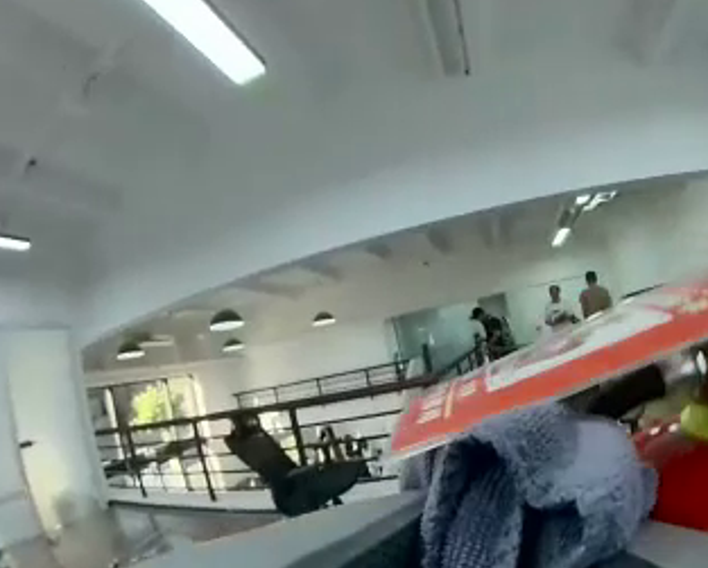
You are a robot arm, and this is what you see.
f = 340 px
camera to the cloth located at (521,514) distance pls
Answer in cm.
around 6.2 centimeters
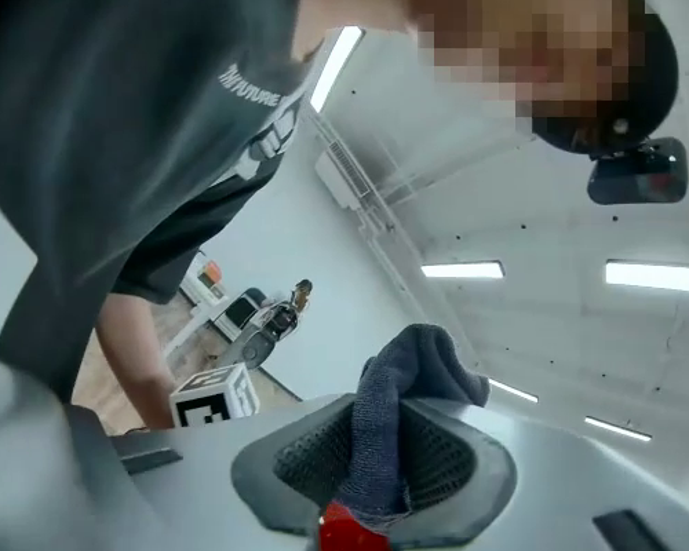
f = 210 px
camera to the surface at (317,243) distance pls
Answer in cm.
around 370.7 centimeters
